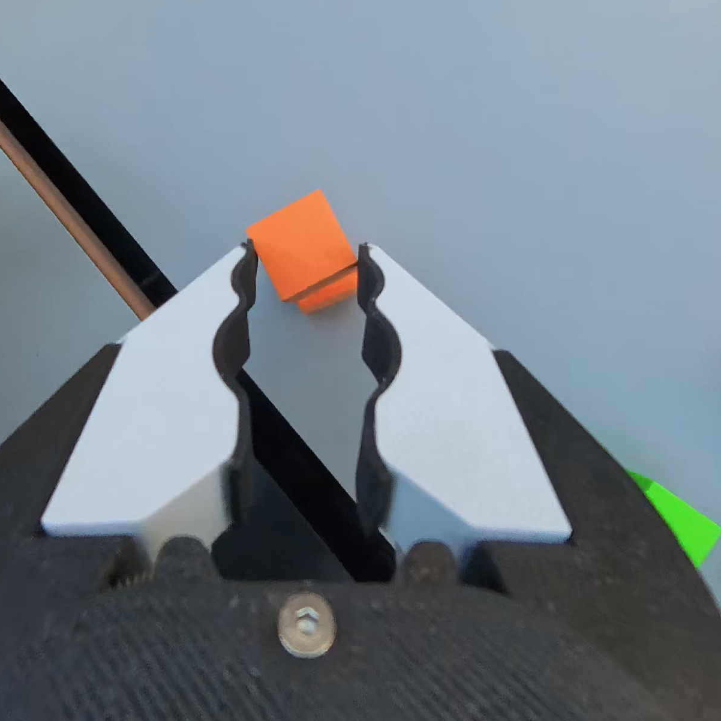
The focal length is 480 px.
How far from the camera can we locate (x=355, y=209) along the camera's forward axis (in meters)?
0.200

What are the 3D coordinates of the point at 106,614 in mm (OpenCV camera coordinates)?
(-27, 26, 52)

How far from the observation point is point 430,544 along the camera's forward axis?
66mm

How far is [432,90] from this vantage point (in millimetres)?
199

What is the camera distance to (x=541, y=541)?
0.227 feet

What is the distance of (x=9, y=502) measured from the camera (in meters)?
0.064

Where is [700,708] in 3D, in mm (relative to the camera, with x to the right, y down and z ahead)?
(32, 33, 58)

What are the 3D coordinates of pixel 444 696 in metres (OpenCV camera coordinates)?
(0.007, 0.030, 0.051)

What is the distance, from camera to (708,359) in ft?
0.675

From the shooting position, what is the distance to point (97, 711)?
0.047 m

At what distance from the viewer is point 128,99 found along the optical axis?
0.640ft

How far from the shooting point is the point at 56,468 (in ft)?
0.224
